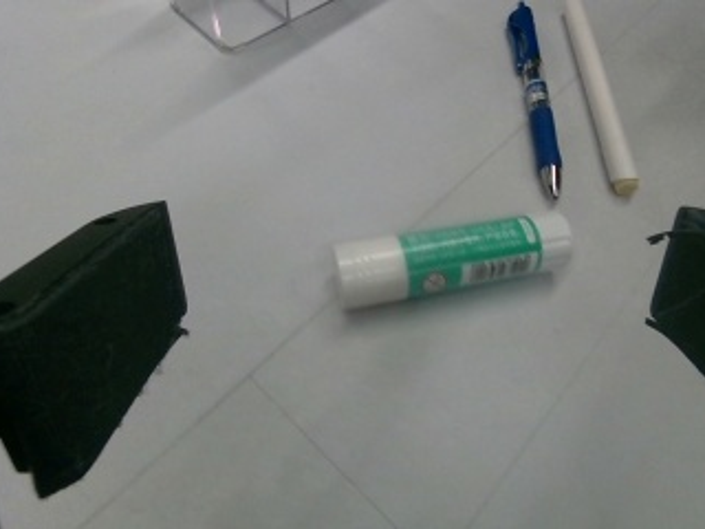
Splitting the image down the middle and listing items per half, on which half's list, left or right, does the white stick near (x=620, y=166) appear?
Right.

From the camera's view, the glue stick near (x=432, y=261) is not on which side of the white stick near (x=620, y=166): right or left?
Right.

